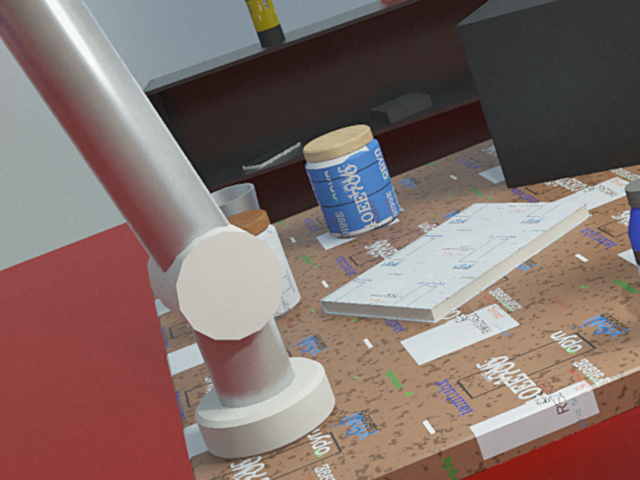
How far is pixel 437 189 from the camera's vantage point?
156.6 centimetres

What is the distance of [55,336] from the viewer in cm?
437.4

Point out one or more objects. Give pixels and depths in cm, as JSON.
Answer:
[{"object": "book", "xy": [455, 261], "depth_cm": 125.3}]

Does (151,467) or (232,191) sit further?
(151,467)

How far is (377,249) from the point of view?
1423 mm

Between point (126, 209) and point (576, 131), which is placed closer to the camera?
point (126, 209)

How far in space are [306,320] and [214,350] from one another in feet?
0.888

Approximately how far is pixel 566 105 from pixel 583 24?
91 mm

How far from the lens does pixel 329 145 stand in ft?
4.817

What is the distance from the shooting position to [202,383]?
47.97 inches

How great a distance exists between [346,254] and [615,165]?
30.5cm

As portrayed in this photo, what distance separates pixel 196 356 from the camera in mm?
1295

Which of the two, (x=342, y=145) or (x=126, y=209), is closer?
(x=126, y=209)

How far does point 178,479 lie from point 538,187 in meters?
1.726

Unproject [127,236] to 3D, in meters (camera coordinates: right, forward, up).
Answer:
(-0.791, 5.394, 0.014)

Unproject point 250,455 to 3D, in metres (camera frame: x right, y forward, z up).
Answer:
(-0.054, 1.020, -0.168)

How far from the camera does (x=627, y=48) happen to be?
4.412 ft

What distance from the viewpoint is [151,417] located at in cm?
337.5
